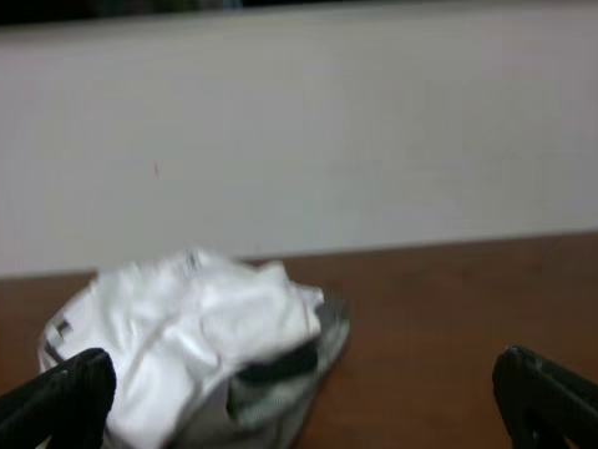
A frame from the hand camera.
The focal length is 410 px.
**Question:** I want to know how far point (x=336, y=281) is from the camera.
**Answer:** Maybe 24.3 in.

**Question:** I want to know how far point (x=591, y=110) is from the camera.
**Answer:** Maybe 24.4 in.

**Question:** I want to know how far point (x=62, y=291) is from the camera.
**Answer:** Maybe 25.6 in.

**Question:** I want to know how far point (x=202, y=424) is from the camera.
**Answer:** Maybe 11.6 in.

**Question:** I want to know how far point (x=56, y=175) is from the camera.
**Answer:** Maybe 25.1 in.

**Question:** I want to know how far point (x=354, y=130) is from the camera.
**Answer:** Maybe 24.5 in.

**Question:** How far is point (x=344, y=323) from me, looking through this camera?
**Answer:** It's roughly 18.4 in from the lens.

